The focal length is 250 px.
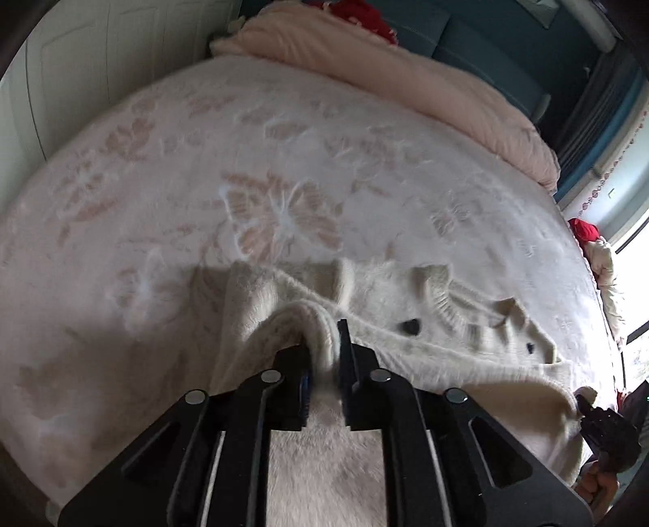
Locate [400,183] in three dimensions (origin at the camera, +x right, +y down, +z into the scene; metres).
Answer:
(0.119, -0.125, 0.359)

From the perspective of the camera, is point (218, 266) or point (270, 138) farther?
point (270, 138)

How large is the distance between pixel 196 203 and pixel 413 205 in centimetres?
28.2

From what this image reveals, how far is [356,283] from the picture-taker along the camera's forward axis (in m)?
0.22

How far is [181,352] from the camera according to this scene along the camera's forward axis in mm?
148

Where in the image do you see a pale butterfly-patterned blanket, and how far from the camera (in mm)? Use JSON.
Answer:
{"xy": [263, 170], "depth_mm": 275}

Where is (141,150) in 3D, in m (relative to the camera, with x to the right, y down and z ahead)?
(-0.231, -0.145, 0.231)

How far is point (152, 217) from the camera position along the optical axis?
0.19 m

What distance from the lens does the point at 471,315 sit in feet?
0.79

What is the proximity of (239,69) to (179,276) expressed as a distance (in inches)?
23.10

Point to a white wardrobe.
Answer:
(61, 81)

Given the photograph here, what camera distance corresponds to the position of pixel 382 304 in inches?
8.41

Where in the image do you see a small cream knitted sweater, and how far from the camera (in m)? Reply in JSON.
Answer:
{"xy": [409, 308], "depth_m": 0.219}

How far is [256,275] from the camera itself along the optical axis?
0.576 ft

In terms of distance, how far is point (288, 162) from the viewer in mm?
298

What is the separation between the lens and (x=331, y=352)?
98 mm

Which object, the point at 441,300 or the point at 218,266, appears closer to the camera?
the point at 218,266

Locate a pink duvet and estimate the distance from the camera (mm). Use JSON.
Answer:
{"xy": [406, 69], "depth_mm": 597}

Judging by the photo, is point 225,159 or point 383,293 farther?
point 225,159

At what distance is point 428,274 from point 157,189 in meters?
0.30

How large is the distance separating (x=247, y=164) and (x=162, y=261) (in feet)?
0.51
